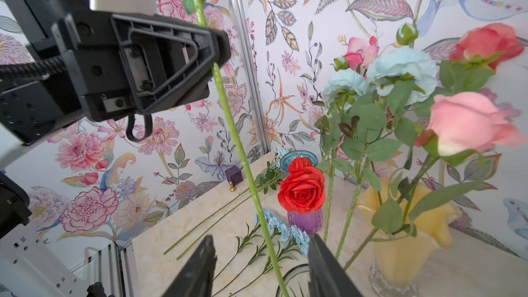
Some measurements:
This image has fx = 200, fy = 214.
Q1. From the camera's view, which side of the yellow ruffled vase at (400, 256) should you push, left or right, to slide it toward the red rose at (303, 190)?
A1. Right

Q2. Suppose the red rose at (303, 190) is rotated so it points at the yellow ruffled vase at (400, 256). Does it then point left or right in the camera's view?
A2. Right

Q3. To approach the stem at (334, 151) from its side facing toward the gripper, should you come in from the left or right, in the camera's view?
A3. Left

